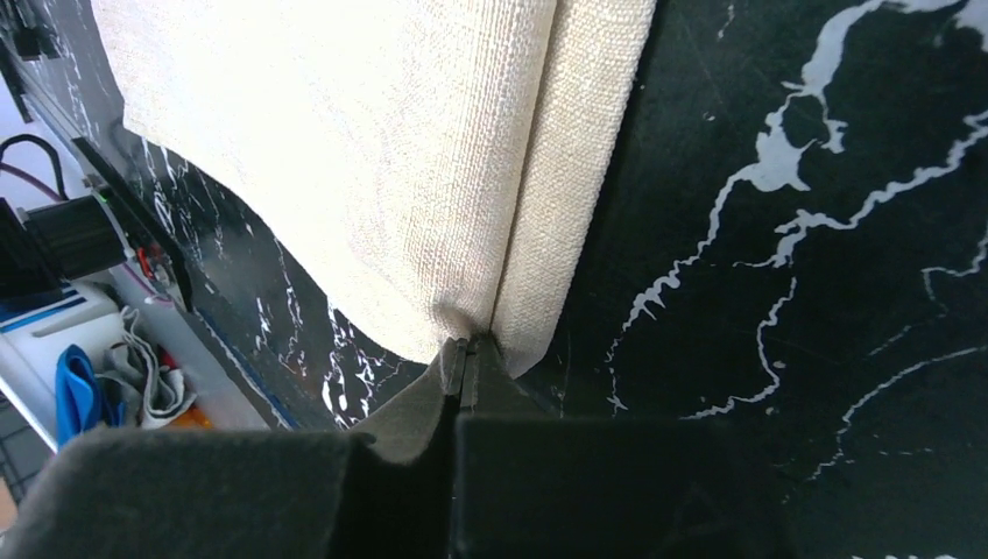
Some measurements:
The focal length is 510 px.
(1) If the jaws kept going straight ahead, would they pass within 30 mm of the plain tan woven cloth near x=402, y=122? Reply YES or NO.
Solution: NO
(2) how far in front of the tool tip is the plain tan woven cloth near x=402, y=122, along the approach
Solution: 27 mm
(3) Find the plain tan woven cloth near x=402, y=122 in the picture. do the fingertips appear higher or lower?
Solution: lower
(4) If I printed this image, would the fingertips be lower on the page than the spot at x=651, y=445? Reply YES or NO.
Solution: NO
